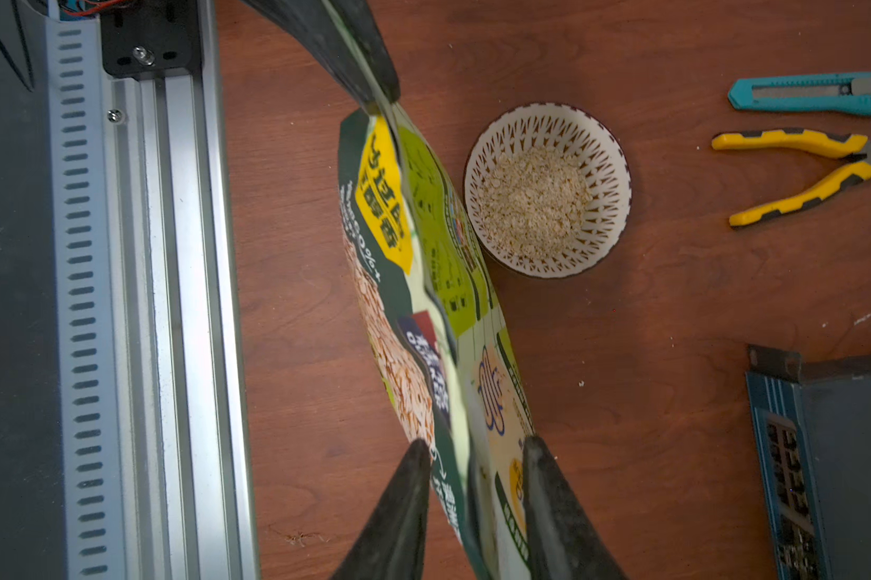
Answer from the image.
In the approach direction, what's the distance between the fingertips and the teal utility knife? Report lengths in centimeters. Return JSON. -> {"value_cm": 27.2}
How far sideways must you move the gripper to be aligned with the teal utility knife? Report lengths in centimeters. Return JSON. Positive means right. -> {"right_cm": 32.6}
How far off is the white lattice bowl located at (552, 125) from whoever took this picture? Report lengths in centimeters. Return JSON. -> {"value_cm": 26.0}
how far up or down should you move the gripper, in its own frame, to line up on the teal utility knife? Report lengths in centimeters. Return JSON. Positive means down. -> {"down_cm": -7.2}
Does the white lattice bowl appear on the right-hand side relative to the gripper? Return JSON. -> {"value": true}
In the wrist image, what vertical offset does the white lattice bowl have from the end effector's pointing axis? Report lengths in centimeters. Return JSON. Use signs: + is down. -> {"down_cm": -5.4}
